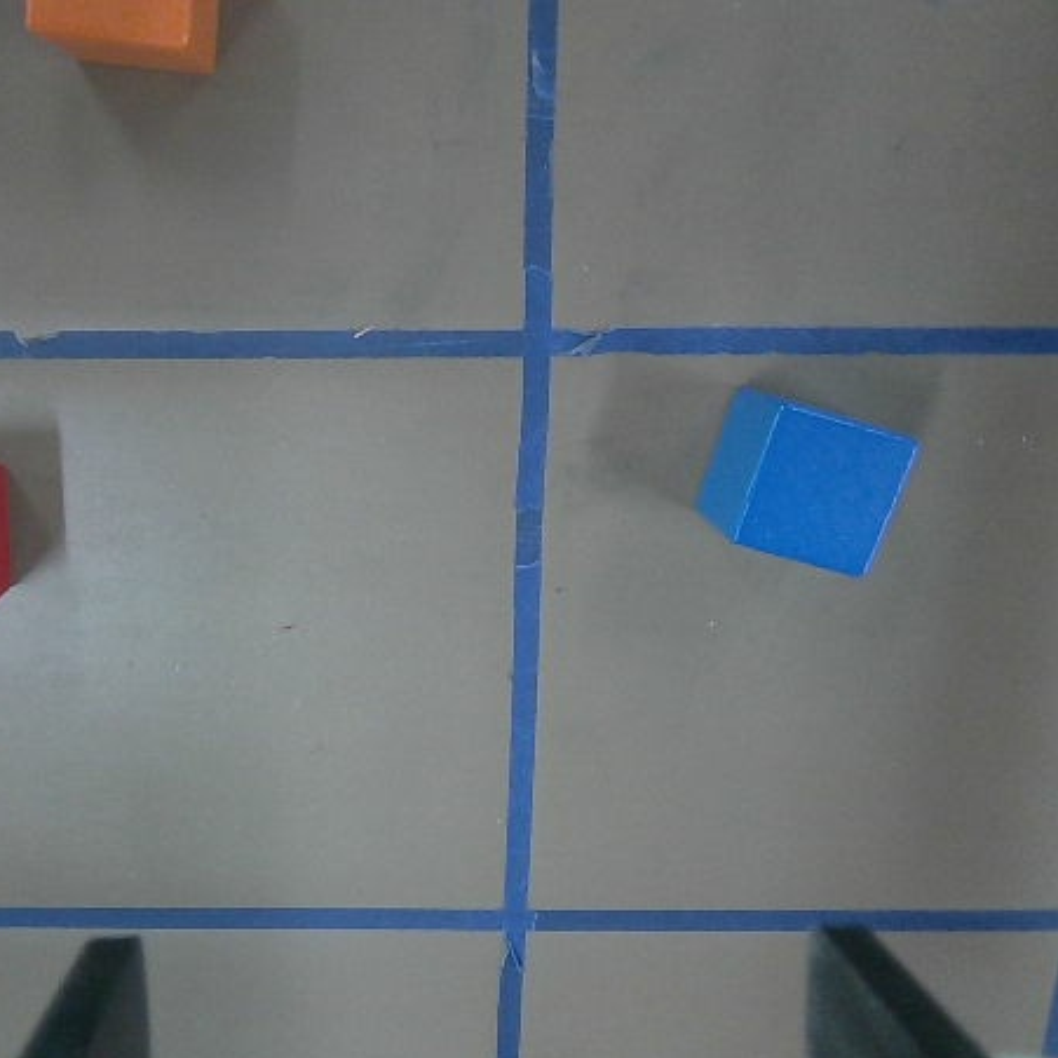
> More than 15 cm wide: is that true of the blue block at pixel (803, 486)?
No.
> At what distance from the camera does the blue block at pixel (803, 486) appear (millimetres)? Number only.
357
